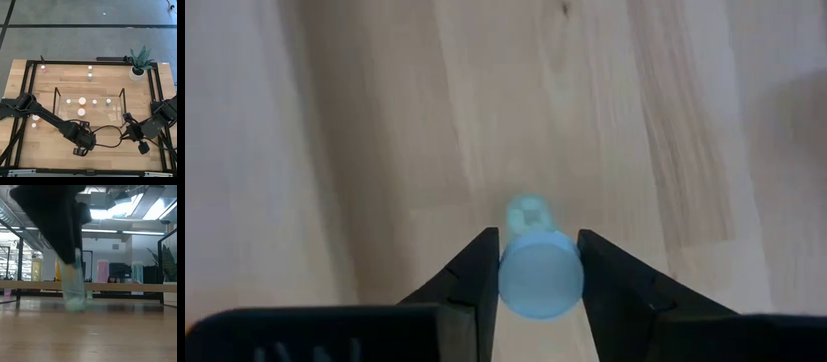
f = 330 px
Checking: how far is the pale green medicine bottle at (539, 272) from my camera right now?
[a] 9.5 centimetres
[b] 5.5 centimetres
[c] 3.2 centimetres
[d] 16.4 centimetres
a

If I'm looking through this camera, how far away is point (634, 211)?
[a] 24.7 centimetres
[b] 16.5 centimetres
b

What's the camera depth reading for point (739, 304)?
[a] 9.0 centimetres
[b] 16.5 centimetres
b

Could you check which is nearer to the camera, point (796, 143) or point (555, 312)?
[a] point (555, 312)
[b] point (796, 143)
a

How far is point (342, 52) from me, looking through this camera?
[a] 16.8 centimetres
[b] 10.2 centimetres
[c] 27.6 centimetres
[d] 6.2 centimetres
a

